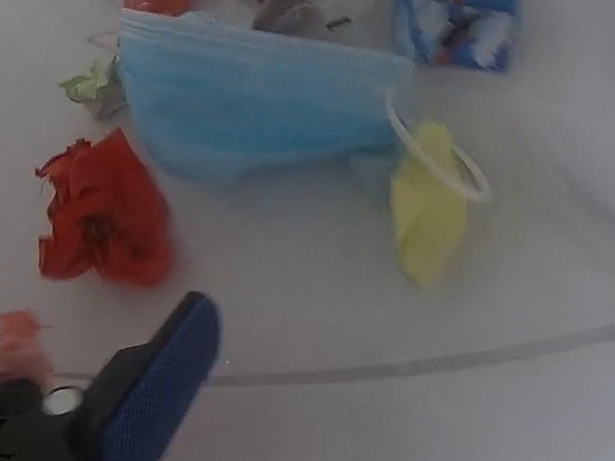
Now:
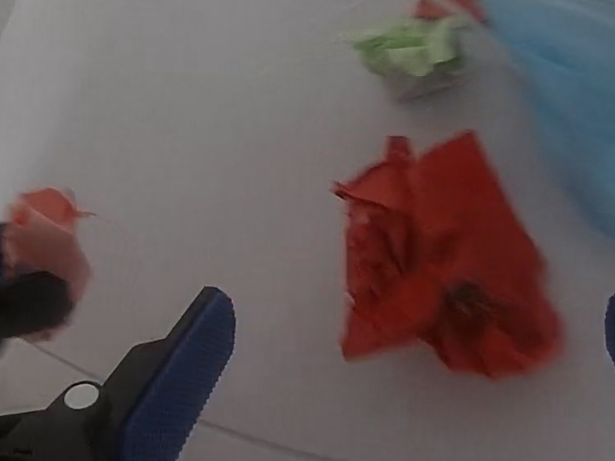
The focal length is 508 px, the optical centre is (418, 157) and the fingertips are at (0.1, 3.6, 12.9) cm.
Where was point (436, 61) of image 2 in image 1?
[97, 87]
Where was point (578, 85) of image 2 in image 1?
[141, 81]
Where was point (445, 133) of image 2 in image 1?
[107, 131]
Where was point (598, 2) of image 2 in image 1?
[162, 34]
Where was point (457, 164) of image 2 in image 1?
[112, 150]
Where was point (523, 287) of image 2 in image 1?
[145, 223]
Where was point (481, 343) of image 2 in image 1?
[110, 256]
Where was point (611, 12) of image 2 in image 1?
[168, 39]
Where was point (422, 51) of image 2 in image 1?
[94, 82]
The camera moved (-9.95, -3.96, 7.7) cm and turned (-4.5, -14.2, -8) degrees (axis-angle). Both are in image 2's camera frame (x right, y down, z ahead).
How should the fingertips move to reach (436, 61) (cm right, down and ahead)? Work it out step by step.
Same point in image 1: (97, 87)
Lens distortion: too large to triangulate
Estimated depth ~ 16.8 cm
Right of the camera = (x - centre x) * depth / focal length = (436 - 418) * 16.8 / 508 = 0.6 cm
Down from the camera = (y - centre y) * depth / focal length = (61 - 157) * 16.8 / 508 = -3.2 cm
Offset = (right, down, depth) - fingertips = (0.6, -3.2, 16.8) - (0.1, 3.6, 12.9) = (0.5, -6.8, 3.9) cm
Between the fingers? no
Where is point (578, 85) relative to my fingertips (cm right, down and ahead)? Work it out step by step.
Same point in image 1: (141, 81)
Lens distortion: too large to triangulate
Estimated depth ~ 12.5 cm
Right of the camera ~ 4.1 cm
Down from the camera ~ -1.8 cm
Offset = (right, down, depth) - fingertips = (4.1, -1.8, 12.5) - (0.1, 3.6, 12.9) = (4.0, -5.4, -0.4) cm
Between the fingers? no
